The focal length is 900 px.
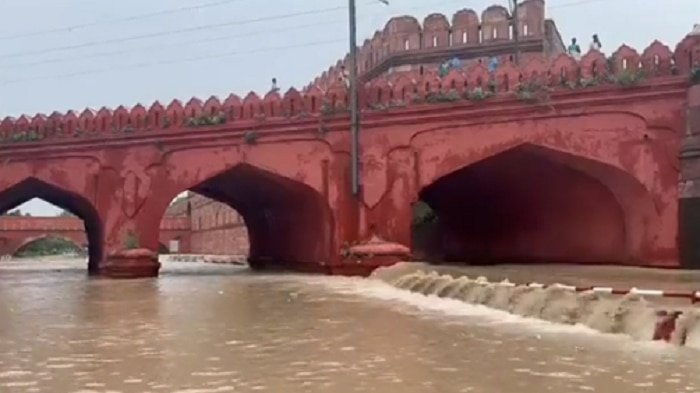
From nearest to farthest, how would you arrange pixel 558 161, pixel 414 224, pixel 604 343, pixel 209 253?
pixel 604 343
pixel 558 161
pixel 414 224
pixel 209 253

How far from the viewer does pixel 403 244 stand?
1659 centimetres

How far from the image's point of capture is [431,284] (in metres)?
12.0

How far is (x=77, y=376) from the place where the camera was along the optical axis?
554 cm

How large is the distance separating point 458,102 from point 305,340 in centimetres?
988

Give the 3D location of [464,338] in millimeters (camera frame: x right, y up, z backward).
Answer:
(919, -1139, -7234)

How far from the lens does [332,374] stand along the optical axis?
557cm

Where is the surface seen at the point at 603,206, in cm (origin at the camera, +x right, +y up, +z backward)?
(490, -19, -1742)

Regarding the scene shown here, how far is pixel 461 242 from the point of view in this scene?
22750 millimetres

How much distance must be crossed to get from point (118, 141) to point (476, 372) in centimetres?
1366

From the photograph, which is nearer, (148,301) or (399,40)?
(148,301)

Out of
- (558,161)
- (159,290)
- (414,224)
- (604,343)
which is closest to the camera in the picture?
(604,343)

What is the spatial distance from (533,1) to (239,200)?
10.2m

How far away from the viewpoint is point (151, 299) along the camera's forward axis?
38.6 ft

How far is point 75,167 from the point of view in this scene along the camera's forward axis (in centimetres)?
1817

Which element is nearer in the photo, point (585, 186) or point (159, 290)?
point (159, 290)

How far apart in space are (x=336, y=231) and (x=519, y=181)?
448 cm

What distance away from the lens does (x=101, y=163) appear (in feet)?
59.1

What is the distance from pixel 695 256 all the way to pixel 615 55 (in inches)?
146

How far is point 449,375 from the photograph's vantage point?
18.0ft

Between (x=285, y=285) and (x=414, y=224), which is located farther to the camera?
(x=414, y=224)

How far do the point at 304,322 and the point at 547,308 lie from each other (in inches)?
91.8

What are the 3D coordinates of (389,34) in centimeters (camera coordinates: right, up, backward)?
(113, 464, -2584)
